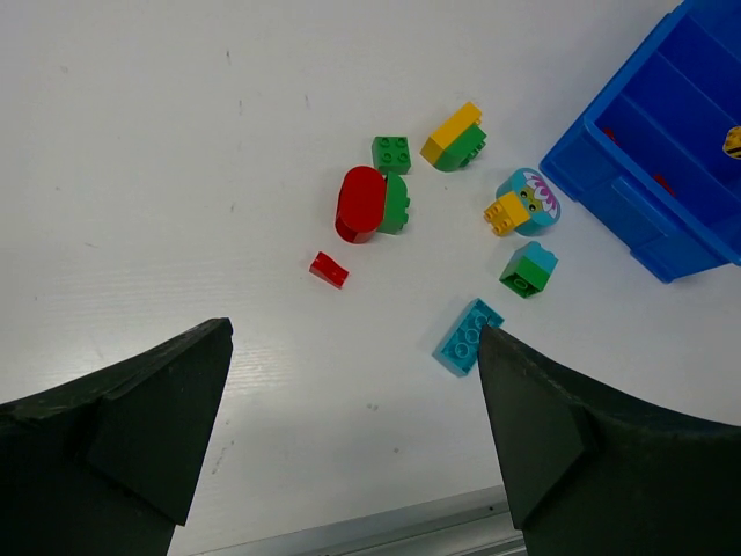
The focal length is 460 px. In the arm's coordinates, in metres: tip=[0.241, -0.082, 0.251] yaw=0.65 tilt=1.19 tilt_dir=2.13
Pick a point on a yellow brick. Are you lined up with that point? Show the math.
Yellow brick: pixel (505, 214)
Spot straight below the gripper: (297, 386)
Error right in the picture: about 0.184 m
Error up in the picture: about 0.161 m
Picture right, in the arm's axes = (cos(yaw), sin(yaw)) = (cos(0.65), sin(0.65)) = (0.796, 0.605)
Picture up, in the arm's axes = (-sin(yaw), cos(yaw)) = (-0.605, 0.796)
Move = error right * picture right + error up * picture up = 0.184 * (0.796, 0.605) + 0.161 * (-0.605, 0.796) = (0.049, 0.239) m
Target = tip + move = (0.241, -0.082) + (0.049, 0.239) = (0.290, 0.157) m
Length of the move = sqrt(0.049^2 + 0.239^2) = 0.244 m
Lined up (within 0.02 m)? 0.244 >= 0.02, so no
